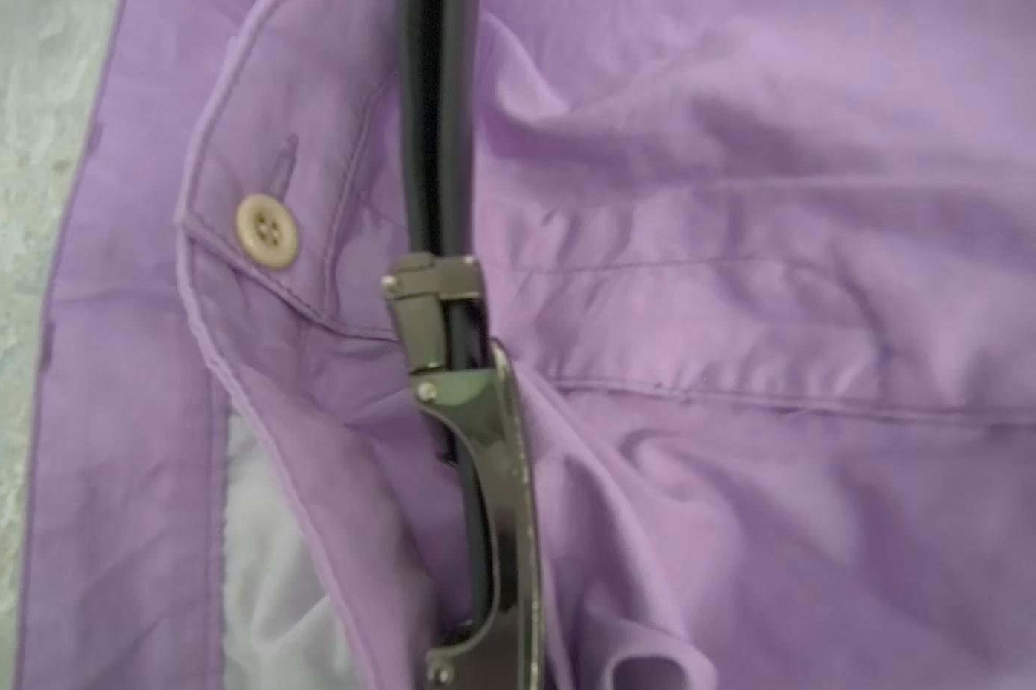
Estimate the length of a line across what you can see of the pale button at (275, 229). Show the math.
True span ≈ 1.3 cm
Edges: (237, 235), (297, 227)
Apparent span = √((297 − 237)² + (235 − 227)²) = 61 px
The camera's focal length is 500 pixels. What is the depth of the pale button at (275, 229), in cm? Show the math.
Depth = focal length × true span ÷ apparent span = 500 × 1.3 ÷ 61 = 10.7 cm
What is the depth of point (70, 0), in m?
0.19
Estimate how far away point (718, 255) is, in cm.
9.8
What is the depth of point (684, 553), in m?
0.09
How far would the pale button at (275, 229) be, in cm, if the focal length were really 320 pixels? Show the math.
Depth = focal length × true span ÷ apparent span = 320 × 1.3 ÷ 61 = 6.8 cm
